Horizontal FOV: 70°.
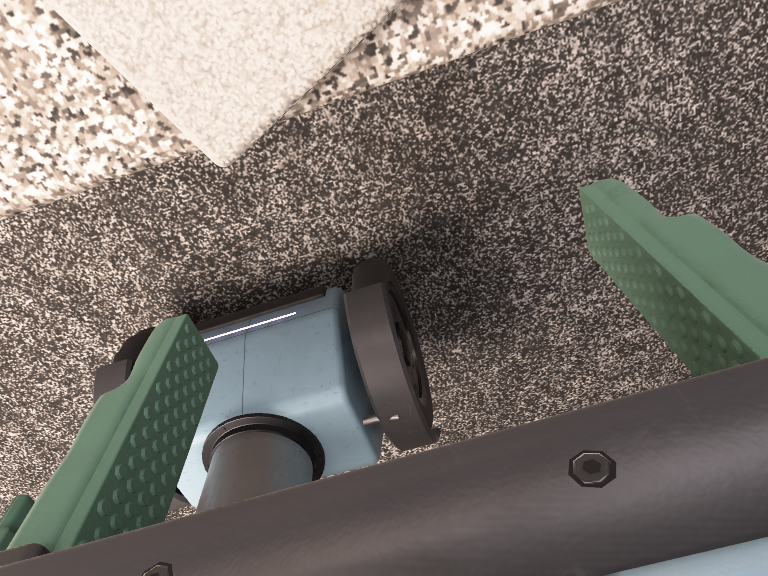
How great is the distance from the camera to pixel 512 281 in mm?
1164

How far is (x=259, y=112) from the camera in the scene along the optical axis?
26.1 centimetres

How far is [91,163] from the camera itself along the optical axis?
283 mm

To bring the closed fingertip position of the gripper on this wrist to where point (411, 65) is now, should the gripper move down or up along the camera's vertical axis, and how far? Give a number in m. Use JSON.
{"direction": "up", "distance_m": 0.106}

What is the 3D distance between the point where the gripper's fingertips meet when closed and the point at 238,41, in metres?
0.157

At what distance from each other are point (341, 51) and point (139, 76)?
94 mm

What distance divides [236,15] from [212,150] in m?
0.063

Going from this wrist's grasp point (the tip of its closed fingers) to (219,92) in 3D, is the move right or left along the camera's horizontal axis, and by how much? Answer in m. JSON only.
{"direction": "left", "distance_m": 0.077}

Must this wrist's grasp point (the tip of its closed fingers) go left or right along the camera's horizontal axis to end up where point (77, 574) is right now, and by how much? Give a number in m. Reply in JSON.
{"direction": "left", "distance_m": 0.038}

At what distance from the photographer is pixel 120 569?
6.6 centimetres

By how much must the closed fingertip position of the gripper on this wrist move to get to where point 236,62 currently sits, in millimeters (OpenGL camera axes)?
(-68, 101, -97)

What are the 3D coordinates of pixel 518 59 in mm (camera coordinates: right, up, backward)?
(231, 392, -939)

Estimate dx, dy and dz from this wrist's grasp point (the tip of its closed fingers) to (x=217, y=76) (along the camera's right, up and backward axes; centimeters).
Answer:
(-7.7, 9.6, -10.0)

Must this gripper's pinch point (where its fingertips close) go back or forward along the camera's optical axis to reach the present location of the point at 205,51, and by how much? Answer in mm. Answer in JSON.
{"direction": "forward", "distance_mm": 94}

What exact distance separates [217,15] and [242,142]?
56mm

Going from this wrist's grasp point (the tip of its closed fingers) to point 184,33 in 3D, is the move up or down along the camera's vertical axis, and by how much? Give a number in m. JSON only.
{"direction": "up", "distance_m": 0.112}

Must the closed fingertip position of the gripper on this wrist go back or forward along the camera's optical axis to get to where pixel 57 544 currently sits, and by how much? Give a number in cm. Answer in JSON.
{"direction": "back", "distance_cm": 6.1}

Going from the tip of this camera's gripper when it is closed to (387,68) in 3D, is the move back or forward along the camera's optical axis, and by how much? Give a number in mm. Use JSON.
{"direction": "forward", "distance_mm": 111}

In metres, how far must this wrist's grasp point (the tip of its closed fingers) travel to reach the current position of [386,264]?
0.879

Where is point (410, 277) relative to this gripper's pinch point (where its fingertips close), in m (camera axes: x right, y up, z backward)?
(0.055, 0.021, -1.000)
